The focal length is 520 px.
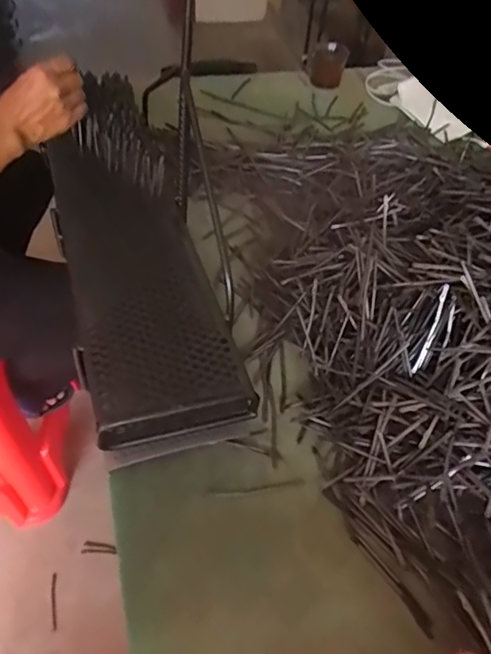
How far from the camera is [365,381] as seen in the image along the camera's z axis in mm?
546

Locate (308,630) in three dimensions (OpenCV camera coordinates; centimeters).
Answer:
(5.3, 25.3, 43.3)

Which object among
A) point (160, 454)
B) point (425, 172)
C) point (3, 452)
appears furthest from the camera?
point (3, 452)

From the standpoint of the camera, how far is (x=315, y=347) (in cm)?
59.5

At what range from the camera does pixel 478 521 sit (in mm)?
485

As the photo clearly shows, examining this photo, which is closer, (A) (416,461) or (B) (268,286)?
(A) (416,461)

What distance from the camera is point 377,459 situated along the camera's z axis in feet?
1.65

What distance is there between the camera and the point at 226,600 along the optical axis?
444mm

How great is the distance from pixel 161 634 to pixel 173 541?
0.237ft

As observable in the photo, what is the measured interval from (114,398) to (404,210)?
0.46 meters

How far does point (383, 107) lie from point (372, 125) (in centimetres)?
7.3

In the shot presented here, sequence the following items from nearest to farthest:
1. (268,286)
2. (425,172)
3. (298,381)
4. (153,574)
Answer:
(153,574), (298,381), (268,286), (425,172)

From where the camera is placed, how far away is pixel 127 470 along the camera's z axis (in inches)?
19.39

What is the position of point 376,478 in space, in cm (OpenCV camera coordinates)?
(12.6, 14.7, 50.1)

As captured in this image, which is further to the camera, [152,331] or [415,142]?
[415,142]

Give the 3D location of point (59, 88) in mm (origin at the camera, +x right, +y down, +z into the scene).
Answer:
(-211, -271, 589)

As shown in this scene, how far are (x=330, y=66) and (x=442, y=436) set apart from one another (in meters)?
0.78

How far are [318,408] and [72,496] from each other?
715 millimetres

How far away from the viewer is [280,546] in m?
0.48

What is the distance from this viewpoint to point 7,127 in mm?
575

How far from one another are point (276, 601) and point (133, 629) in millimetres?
121

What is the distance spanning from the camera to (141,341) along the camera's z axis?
0.51 meters
